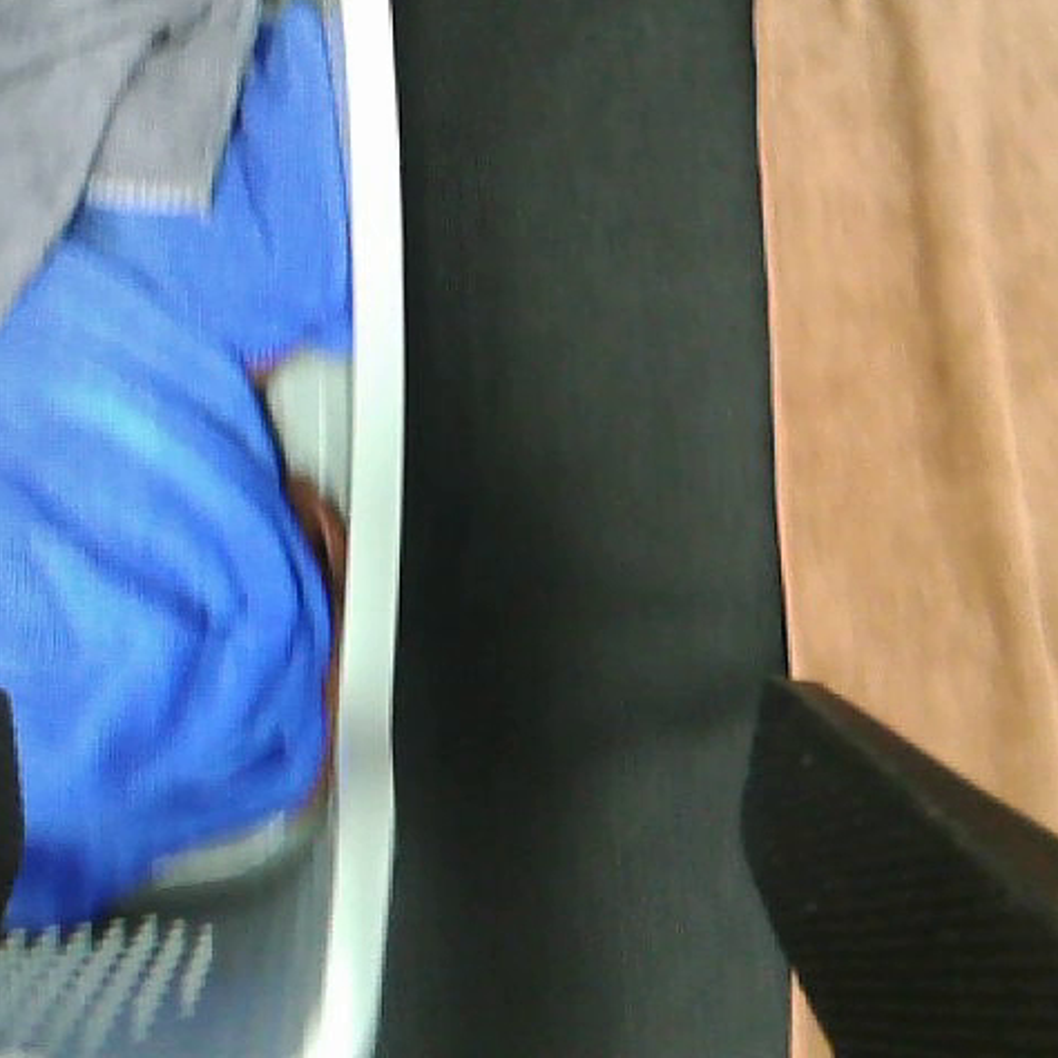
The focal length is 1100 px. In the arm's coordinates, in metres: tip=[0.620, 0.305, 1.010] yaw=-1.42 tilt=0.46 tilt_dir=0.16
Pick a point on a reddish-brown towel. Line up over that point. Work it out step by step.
Reddish-brown towel: at (931, 114)
Spot straight below the gripper: (376, 683)
Gap right in the picture: about 0.206 m
Gap up in the picture: about 0.196 m
Picture right, in the arm's axes = (cos(yaw), sin(yaw)) = (cos(-1.42), sin(-1.42)) = (0.150, -0.989)
Picture up, in the arm's axes = (-sin(yaw), cos(yaw)) = (0.989, 0.150)
Move = gap right * picture right + gap up * picture up = 0.206 * (0.150, -0.989) + 0.196 * (0.989, 0.150) = (0.225, -0.174) m
New position = tip + move = (0.620, 0.305) + (0.225, -0.174) = (0.845, 0.131) m
Length of the move = sqrt(0.225^2 + (-0.174)^2) = 0.284 m
Lined up to begin with (within 0.02 m)? 0.284 >= 0.02, so no
